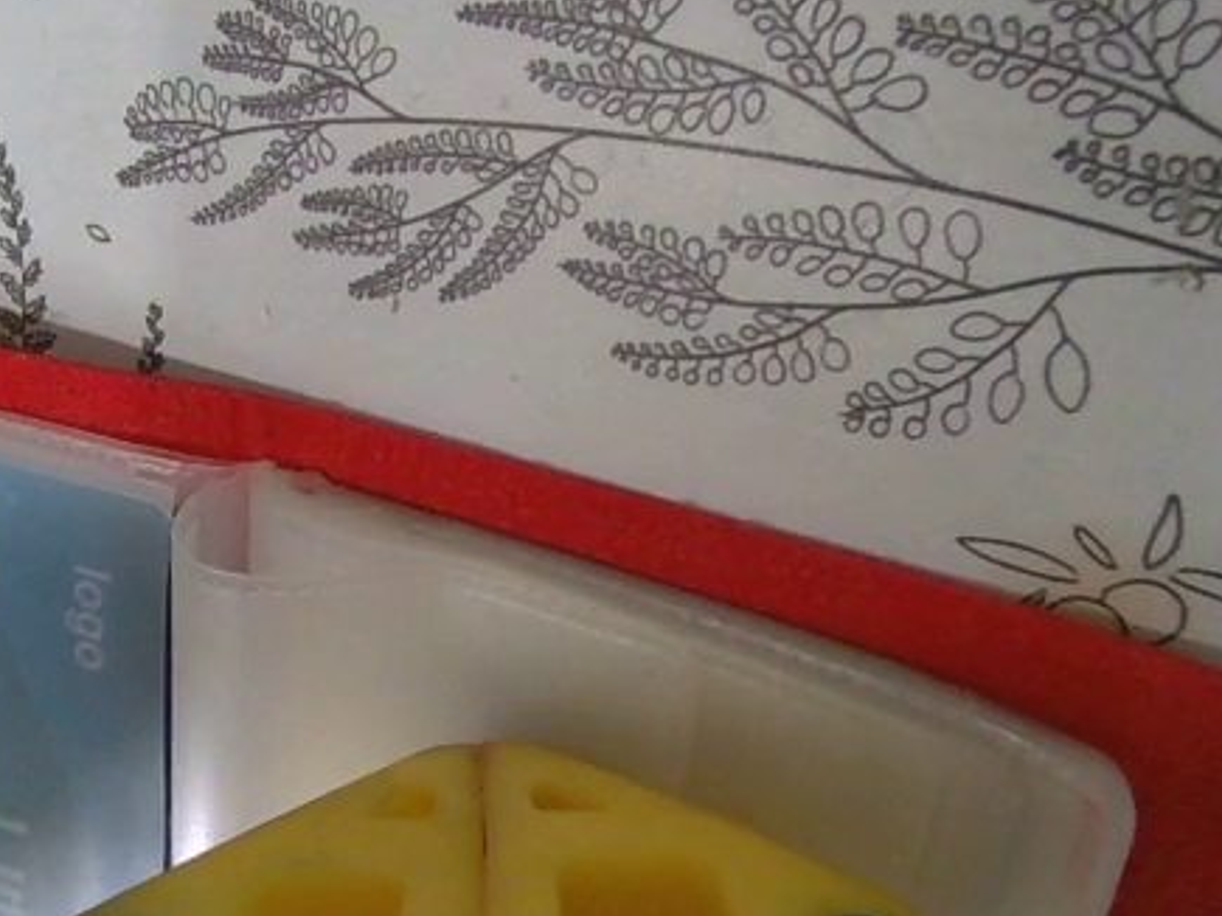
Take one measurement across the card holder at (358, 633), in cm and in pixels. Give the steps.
True size ≈ 8.0 cm
Edges: (175, 652), (1119, 868)
Apparent size = √((1119 − 175)² + (868 − 652)²) = 968 px
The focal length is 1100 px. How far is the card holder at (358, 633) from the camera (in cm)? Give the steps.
Distance = focal length × true size ÷ apparent size = 1100 × 8.0 ÷ 968 = 9.1 cm
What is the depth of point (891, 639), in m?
0.08
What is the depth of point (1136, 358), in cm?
7.1
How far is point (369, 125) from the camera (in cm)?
9.5
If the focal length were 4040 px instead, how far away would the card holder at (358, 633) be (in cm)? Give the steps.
Distance = focal length × true size ÷ apparent size = 4040 × 8.0 ÷ 968 = 33.4 cm
